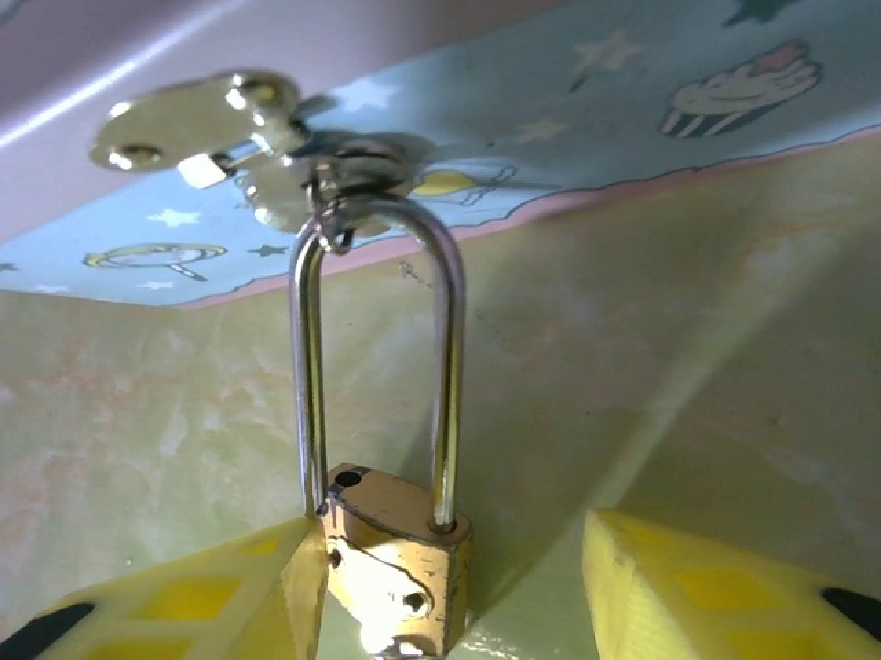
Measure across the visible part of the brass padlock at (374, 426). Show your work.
True size ≈ 2.6 cm
Edge pixels: (298, 428), (458, 424)
Size in the image = √((458 - 298)² + (428 - 424)²) = 160 px
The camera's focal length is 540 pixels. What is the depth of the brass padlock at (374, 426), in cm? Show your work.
Distance = focal length · true size / size in the image = 540 · 2.6 / 160 = 8.8 cm
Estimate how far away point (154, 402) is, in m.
0.14
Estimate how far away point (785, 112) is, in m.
0.07
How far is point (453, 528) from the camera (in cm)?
9.4
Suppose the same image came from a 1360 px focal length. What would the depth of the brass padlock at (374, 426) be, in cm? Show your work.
Distance = focal length · true size / size in the image = 1360 · 2.6 / 160 = 22.1 cm
